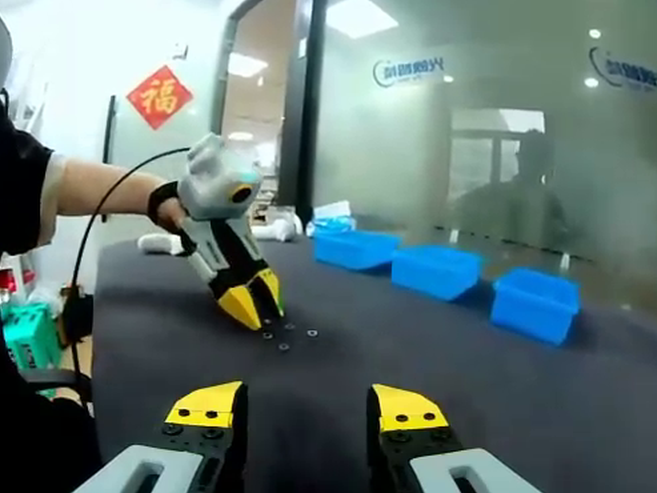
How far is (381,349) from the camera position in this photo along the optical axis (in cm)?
24.4

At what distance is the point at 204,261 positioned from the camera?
24.6 cm

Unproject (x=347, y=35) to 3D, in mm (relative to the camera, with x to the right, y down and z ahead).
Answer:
(83, -767, 815)

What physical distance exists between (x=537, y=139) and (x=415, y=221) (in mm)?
394

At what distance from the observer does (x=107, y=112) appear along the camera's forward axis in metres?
1.17

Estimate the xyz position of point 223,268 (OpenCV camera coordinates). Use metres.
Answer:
(-0.099, 0.021, 0.254)

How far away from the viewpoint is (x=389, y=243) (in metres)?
0.57

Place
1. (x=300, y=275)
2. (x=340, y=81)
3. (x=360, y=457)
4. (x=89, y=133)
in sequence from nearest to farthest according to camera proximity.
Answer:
(x=360, y=457) → (x=300, y=275) → (x=340, y=81) → (x=89, y=133)

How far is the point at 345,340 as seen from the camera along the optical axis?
0.846 feet

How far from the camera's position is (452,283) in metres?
0.37

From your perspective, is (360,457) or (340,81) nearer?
(360,457)

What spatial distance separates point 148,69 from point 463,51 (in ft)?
5.75

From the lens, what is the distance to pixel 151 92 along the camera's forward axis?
1316 mm

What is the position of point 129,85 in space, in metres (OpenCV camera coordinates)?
(-1.203, -1.019, 1.214)

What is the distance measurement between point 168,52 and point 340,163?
59.42 inches

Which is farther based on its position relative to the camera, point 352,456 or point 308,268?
point 308,268

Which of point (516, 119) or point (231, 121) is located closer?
point (516, 119)

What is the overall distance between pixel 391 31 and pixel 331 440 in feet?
3.23

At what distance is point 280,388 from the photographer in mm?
178

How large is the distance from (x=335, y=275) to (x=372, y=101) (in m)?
0.60

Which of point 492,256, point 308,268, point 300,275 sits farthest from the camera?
point 492,256

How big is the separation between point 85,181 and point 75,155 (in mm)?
1559

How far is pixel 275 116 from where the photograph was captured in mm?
1333
